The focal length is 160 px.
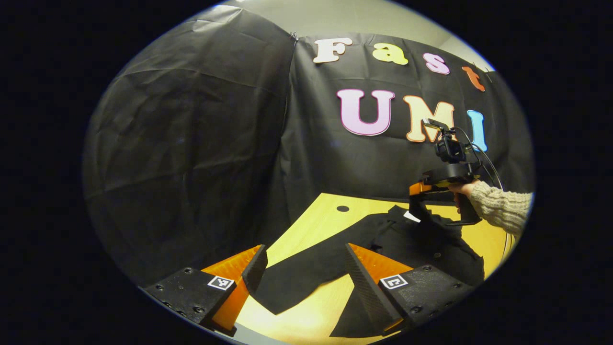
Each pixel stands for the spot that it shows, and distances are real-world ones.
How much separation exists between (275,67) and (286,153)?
60.1cm

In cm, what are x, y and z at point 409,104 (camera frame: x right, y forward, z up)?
(54.5, 58.1, 41.5)

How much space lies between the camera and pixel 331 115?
0.764m

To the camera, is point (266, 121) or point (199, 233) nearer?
point (199, 233)

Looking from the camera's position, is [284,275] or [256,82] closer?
[284,275]

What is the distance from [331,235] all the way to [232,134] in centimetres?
51.5

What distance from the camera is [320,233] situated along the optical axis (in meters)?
0.403

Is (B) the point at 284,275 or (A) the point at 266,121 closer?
(B) the point at 284,275

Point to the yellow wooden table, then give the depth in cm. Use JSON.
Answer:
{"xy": [316, 224], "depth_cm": 44.4}

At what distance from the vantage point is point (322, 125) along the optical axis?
2.609 feet

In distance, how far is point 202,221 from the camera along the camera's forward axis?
1.262 ft

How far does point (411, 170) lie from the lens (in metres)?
0.650

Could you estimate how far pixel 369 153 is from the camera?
0.721 metres

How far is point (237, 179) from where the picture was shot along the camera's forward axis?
0.539 meters

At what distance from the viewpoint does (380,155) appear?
0.701 m

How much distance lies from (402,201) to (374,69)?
0.865 metres

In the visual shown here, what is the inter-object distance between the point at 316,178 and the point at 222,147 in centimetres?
54.8

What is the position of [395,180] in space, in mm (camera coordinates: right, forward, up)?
(461, 690, -37)
